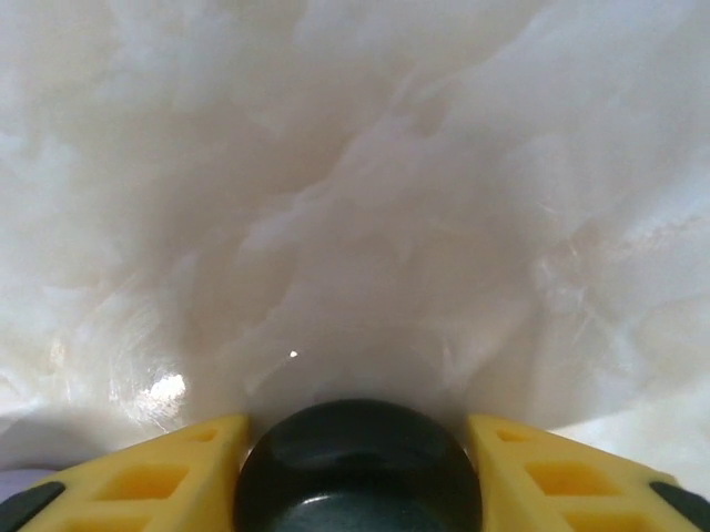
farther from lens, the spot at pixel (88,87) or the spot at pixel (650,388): the spot at pixel (650,388)
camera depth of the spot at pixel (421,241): 7.5 cm
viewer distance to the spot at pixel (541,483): 7.1 cm
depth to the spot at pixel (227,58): 6.3 cm
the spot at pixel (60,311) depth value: 8.1 cm
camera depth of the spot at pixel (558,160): 7.0 cm
